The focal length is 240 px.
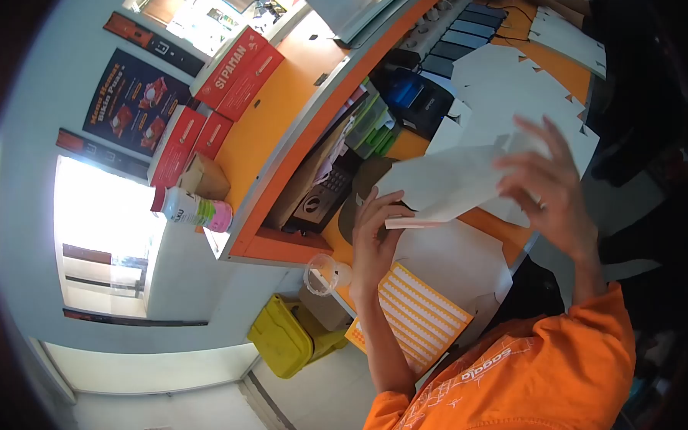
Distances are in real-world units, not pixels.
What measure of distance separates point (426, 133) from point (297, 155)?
12.45 inches

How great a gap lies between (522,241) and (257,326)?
1.295 meters

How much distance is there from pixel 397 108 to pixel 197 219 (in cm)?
48.6

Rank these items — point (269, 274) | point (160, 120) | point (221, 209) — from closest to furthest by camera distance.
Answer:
point (221, 209) → point (160, 120) → point (269, 274)

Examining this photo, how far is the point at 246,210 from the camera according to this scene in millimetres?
359

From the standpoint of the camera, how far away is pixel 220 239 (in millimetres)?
369

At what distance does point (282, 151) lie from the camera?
0.342 m

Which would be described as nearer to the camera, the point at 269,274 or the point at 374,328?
the point at 374,328

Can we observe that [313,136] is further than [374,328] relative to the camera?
Yes

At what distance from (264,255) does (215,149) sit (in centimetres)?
25.5

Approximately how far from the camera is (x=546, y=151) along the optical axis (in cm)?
14.8

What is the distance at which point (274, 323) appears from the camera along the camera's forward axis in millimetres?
1087

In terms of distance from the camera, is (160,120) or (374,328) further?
(160,120)

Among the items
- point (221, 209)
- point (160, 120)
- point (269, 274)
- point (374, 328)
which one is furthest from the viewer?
point (269, 274)

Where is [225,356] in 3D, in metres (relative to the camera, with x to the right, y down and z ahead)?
(-1.090, 1.282, 1.652)

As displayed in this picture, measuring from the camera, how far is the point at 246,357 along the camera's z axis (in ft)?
5.677

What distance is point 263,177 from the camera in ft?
1.145

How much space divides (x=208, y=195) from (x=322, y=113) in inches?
9.12

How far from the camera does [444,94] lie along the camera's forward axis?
46.7cm

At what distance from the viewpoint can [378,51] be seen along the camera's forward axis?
0.319 meters

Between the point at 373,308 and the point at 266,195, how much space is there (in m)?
0.238

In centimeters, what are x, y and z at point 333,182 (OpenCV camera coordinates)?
(-2.5, -7.7, 55.3)

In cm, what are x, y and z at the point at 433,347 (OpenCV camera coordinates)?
(14.8, 22.4, 32.9)
